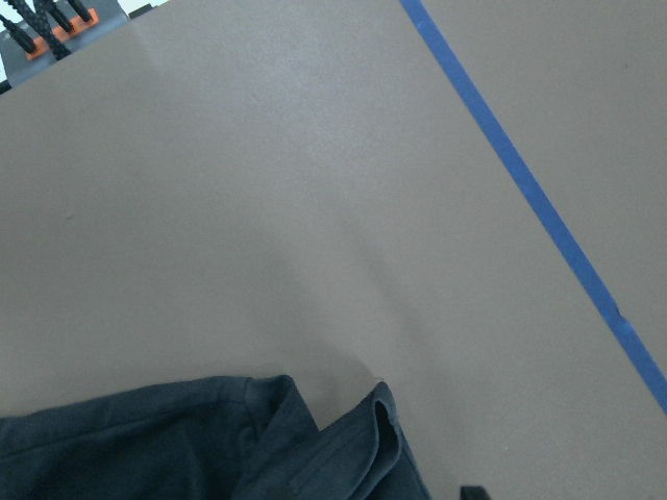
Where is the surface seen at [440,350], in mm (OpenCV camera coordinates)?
(53, 52, 243)

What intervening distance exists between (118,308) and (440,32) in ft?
0.740

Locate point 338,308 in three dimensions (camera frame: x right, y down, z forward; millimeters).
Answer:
(2, 31, 246)

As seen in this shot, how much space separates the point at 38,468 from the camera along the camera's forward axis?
23.3 cm

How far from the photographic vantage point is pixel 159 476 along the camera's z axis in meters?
0.229

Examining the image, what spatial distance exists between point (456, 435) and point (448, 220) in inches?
4.26

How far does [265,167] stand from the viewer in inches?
10.08

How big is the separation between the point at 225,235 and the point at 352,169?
0.075 metres

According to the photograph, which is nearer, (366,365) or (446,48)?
(366,365)

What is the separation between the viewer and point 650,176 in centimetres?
25.3

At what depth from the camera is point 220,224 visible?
9.92 inches

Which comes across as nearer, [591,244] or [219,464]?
[219,464]

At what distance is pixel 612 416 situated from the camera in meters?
0.237

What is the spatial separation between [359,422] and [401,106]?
0.532 feet

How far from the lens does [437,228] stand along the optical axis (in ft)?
0.823

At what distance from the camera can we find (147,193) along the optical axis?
0.833ft

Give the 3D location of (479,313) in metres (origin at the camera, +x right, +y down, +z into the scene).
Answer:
(0.074, 0.033, 0.245)

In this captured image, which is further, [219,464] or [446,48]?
[446,48]

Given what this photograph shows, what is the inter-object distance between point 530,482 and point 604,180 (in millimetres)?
158

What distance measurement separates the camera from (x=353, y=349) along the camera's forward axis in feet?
0.800

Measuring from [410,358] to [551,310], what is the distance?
0.250ft
